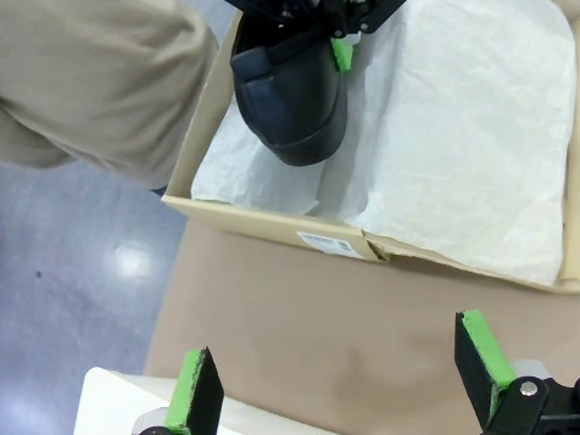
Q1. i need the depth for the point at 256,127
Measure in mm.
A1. 298

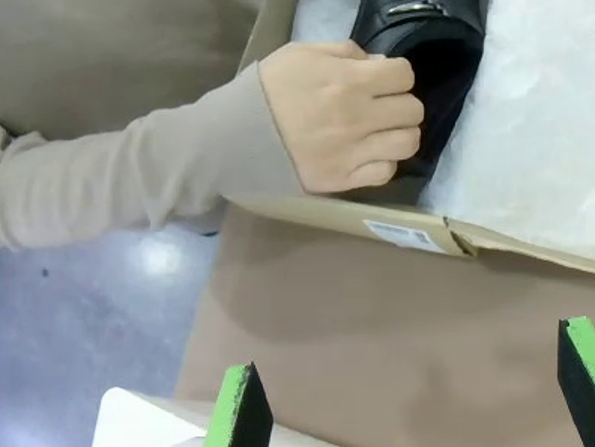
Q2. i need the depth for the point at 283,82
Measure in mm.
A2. 324

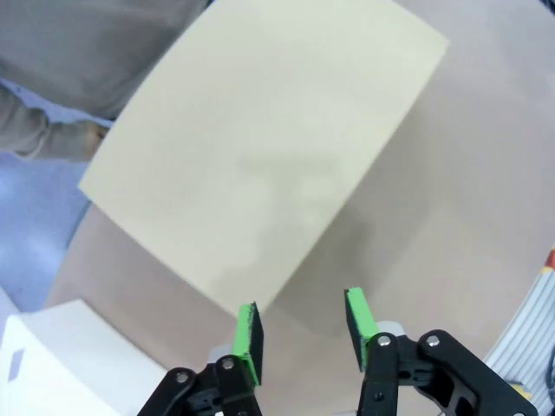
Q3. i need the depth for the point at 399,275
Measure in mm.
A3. 374

